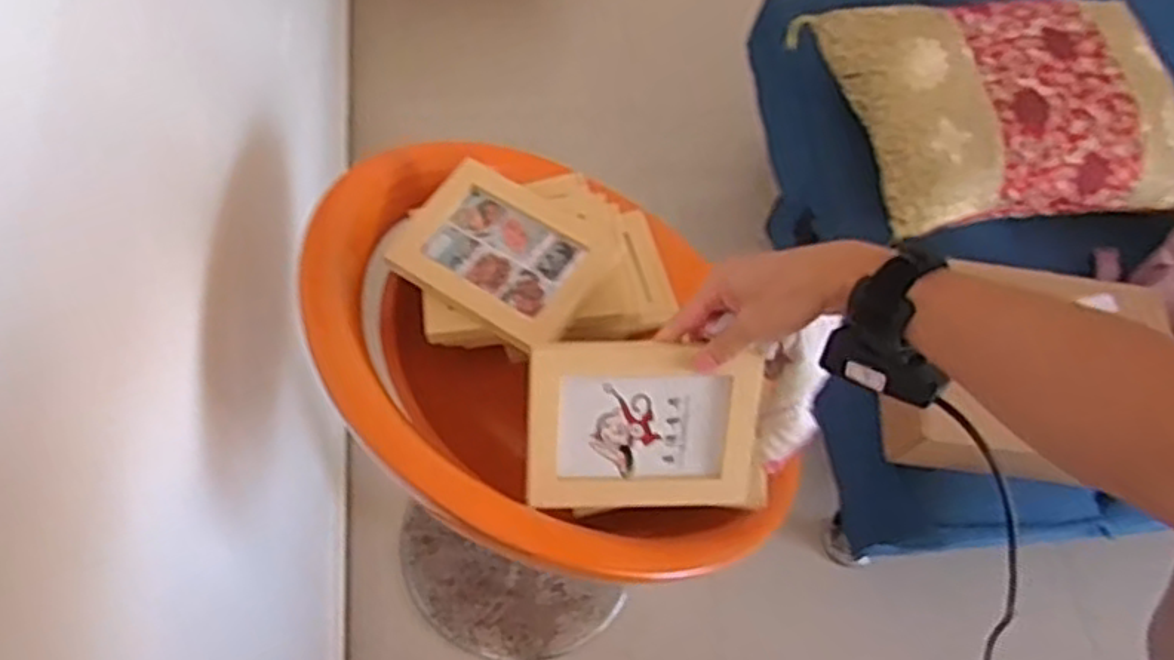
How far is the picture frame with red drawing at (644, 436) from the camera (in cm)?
60.6
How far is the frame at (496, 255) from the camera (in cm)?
70.3
